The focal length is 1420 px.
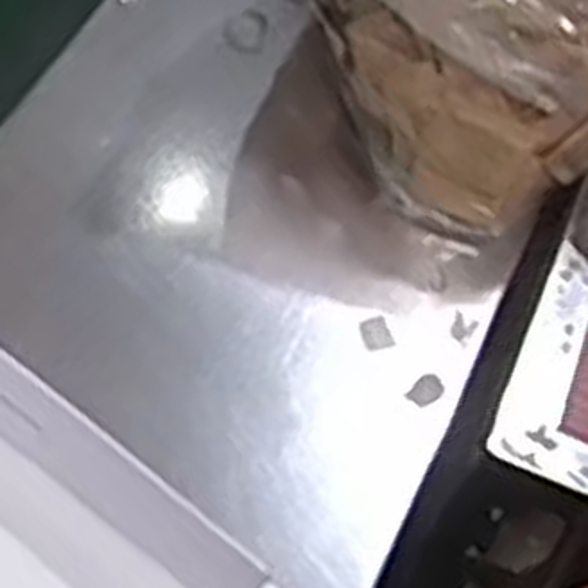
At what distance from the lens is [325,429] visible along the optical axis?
650 mm

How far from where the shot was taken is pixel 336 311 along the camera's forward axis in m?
0.685

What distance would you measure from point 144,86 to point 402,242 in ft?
0.522

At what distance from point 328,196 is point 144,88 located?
0.124 m

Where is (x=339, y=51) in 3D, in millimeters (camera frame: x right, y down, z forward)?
(23, -125, 737)

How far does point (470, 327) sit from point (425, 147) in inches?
3.60

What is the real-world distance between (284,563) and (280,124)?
0.300 metres

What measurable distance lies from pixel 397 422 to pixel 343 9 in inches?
8.42

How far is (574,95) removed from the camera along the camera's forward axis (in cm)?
67.1

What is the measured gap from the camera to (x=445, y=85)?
69.1 cm

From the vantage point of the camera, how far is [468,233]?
73.0 centimetres

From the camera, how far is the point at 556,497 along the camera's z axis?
633mm

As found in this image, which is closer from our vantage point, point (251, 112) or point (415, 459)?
point (415, 459)

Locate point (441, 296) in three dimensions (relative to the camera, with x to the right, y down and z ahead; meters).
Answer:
(0.073, 0.001, 0.707)

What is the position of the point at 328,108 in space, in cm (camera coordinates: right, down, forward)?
(1.9, -10.0, 77.2)

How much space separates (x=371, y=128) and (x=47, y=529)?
27.5 centimetres

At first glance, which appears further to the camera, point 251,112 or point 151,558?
point 251,112

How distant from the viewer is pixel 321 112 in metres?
0.779

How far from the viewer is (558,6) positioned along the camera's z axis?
2.137ft

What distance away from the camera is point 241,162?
2.453ft

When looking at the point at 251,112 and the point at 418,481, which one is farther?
the point at 251,112
